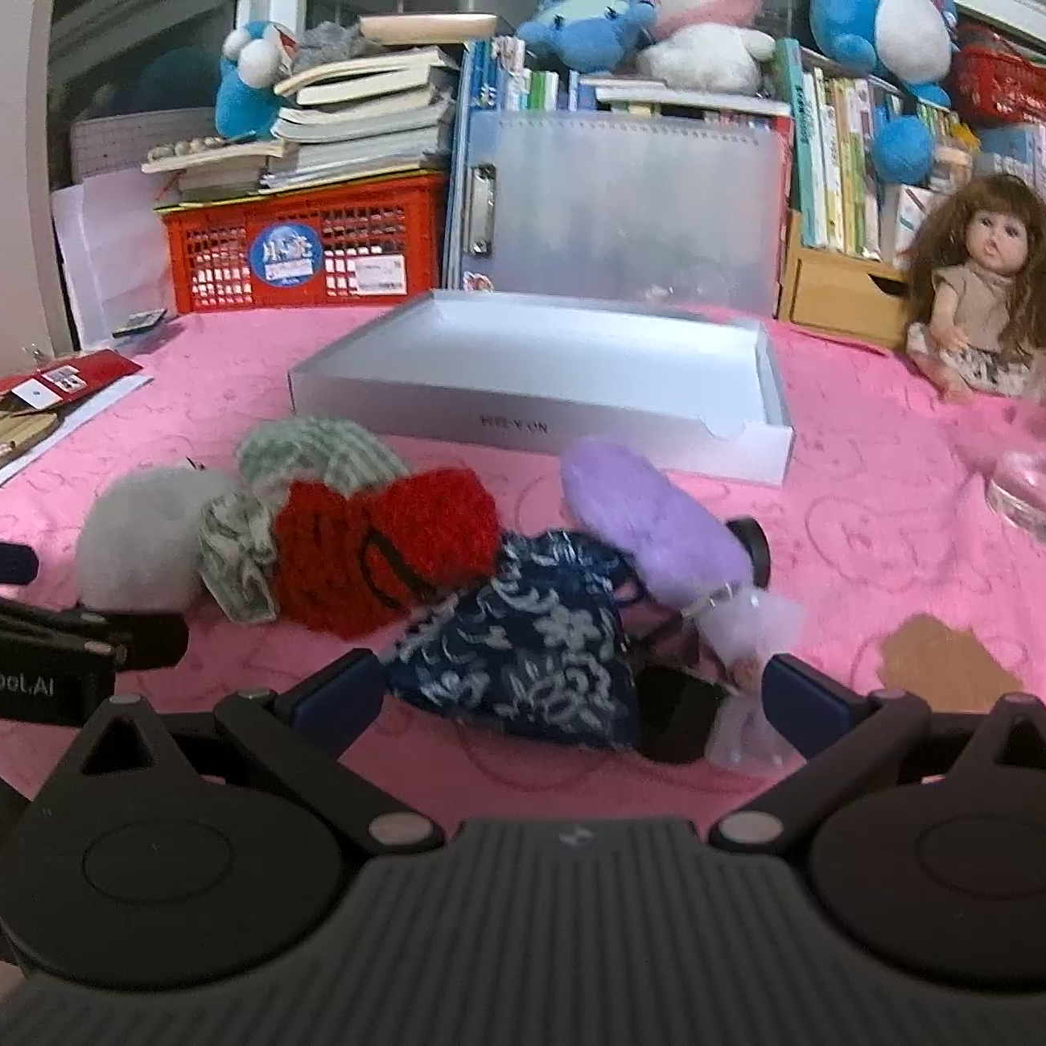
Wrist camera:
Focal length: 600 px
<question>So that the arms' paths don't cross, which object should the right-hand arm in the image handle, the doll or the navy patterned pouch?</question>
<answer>the doll</answer>
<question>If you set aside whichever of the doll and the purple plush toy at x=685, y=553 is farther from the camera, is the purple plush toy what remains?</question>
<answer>yes</answer>
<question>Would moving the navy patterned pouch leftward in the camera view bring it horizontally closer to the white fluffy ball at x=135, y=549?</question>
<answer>yes</answer>
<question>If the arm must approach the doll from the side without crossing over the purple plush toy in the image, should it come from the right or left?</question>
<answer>right</answer>
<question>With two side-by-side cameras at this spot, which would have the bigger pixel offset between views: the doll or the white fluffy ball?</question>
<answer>the white fluffy ball</answer>
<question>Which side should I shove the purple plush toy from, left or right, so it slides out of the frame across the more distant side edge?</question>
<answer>right</answer>
